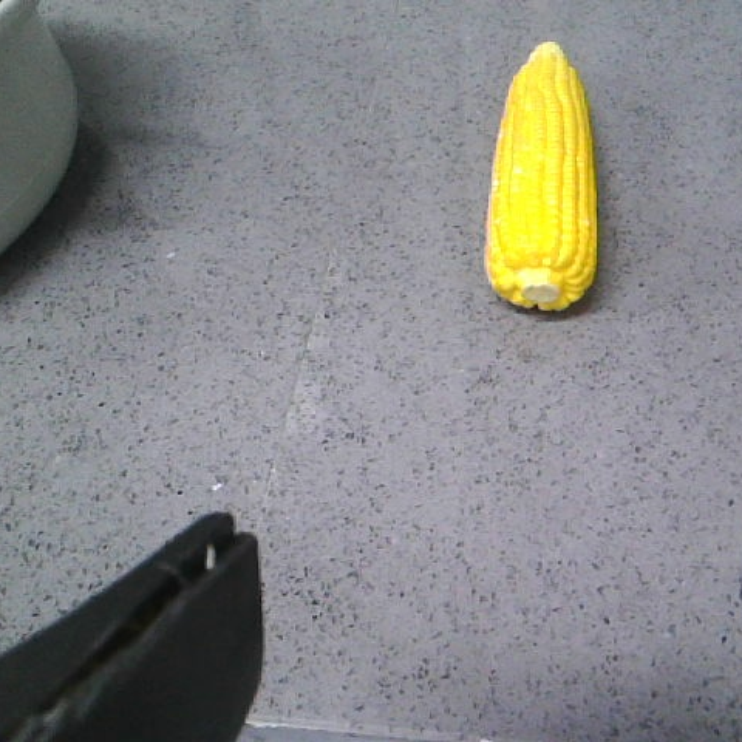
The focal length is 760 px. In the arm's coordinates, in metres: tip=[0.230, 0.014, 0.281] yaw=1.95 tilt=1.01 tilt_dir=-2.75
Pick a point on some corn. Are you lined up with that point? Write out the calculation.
Corn: pixel (543, 178)
Where the gripper would land, going straight down: below the picture
Error right in the picture ≈ 0.020 m
Error up in the picture ≈ 0.231 m
Picture right, in the arm's axes = (cos(yaw), sin(yaw)) = (cos(1.95), sin(1.95)) = (-0.370, 0.929)
Picture up, in the arm's axes = (-sin(yaw), cos(yaw)) = (-0.929, -0.370)
Move = error right × picture right + error up × picture up = 0.020 × (-0.370, 0.929) + 0.231 × (-0.929, -0.370) = (-0.222, -0.067) m
New position = tip + move = (0.230, 0.014) + (-0.222, -0.067) = (0.008, -0.053) m
Distance to move = √((-0.222)² + (-0.067)²) = 0.232 m
Lined up (within 0.02 m)? 0.232 ≥ 0.02, so no
